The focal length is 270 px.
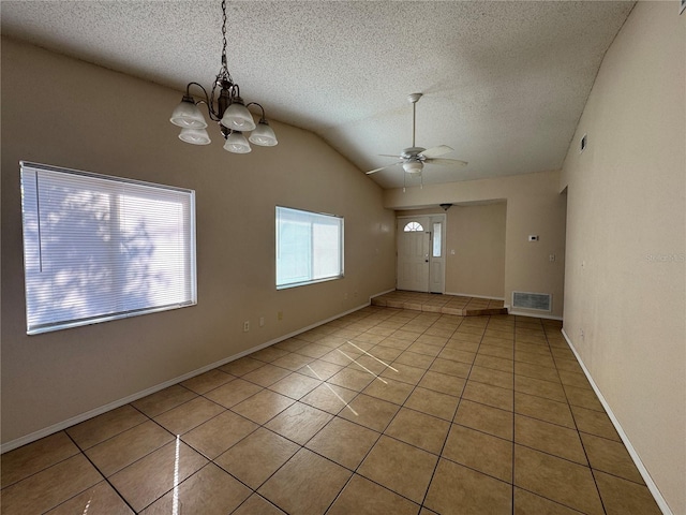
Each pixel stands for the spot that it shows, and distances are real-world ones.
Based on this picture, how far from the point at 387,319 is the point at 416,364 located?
1977mm

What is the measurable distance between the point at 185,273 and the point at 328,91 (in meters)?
2.57

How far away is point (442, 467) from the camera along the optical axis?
5.70 feet

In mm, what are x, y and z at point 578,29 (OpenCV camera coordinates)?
(1895, -1834, 2168)

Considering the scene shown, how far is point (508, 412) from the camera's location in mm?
2299

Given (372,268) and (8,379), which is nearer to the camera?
(8,379)

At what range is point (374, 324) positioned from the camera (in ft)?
16.0

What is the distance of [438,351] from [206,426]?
2819mm

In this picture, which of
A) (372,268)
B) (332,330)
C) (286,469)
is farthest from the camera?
(372,268)

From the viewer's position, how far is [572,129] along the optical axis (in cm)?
374

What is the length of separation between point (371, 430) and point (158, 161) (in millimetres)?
3057

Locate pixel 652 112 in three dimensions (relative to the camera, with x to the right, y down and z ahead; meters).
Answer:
(1.88, -0.89, 1.64)

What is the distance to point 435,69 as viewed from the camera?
105 inches

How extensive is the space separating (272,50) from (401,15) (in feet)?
3.63

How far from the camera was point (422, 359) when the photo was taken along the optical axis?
3.37 meters

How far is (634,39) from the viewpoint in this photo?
6.26 ft

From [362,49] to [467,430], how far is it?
3.30 m

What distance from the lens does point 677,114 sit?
1.38 meters

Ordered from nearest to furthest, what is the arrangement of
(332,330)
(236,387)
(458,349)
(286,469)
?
(286,469), (236,387), (458,349), (332,330)

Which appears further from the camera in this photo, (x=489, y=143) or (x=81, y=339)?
(x=489, y=143)

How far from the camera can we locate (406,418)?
7.29 ft

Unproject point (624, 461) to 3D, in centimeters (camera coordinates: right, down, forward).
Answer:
(184, 134, 176)

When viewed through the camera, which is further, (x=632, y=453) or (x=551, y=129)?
(x=551, y=129)
